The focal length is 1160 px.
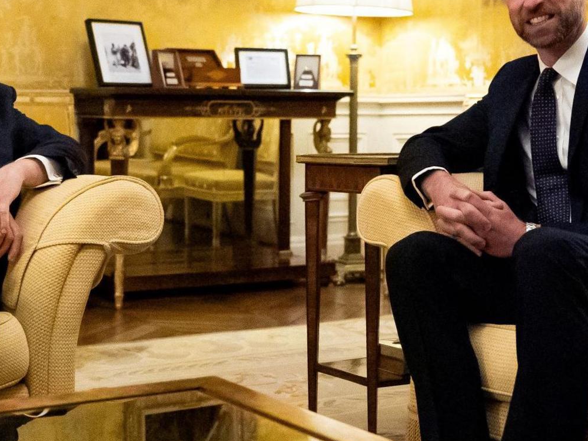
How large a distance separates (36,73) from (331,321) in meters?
1.87

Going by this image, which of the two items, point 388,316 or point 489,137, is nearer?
point 489,137

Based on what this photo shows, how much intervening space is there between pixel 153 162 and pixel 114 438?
4002mm

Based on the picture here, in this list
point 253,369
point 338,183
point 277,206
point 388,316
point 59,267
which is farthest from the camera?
point 277,206

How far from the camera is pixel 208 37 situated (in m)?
5.98

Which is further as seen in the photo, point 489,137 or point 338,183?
point 338,183

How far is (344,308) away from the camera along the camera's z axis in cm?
527

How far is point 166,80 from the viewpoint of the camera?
549cm

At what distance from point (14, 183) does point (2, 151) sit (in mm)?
209

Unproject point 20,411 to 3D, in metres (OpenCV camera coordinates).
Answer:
(-0.42, 0.30, 1.79)

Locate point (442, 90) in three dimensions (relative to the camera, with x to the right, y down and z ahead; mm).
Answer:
(795, -697, 6232)

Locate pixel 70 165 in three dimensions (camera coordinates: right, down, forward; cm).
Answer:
(-55, -14, 285)

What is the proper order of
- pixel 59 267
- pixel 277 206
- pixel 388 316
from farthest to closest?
1. pixel 277 206
2. pixel 388 316
3. pixel 59 267

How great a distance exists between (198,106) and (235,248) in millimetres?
900

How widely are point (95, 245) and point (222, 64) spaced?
349 cm

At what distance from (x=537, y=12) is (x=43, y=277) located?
4.06ft

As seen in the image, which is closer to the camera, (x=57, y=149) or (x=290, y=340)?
(x=57, y=149)

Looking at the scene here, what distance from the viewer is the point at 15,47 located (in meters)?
5.43

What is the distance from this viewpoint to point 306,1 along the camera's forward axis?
567 cm

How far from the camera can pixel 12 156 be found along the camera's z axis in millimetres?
2849

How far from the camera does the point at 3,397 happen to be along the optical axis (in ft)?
7.94

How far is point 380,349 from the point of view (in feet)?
10.7

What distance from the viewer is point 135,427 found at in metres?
1.78
